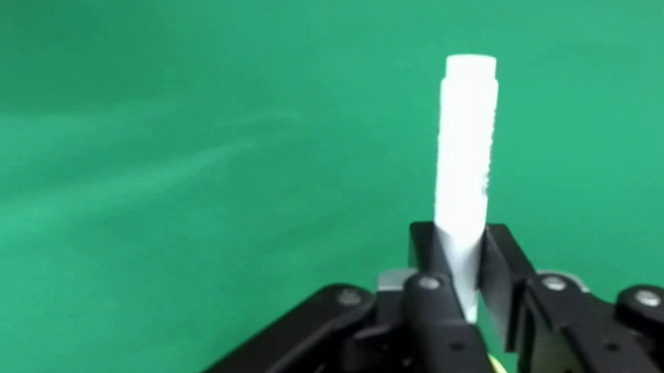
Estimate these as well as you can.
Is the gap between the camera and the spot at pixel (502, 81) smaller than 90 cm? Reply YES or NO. YES.
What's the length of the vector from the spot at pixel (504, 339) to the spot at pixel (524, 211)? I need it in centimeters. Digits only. 29.3
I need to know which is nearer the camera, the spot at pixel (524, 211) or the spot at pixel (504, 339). spot at pixel (504, 339)
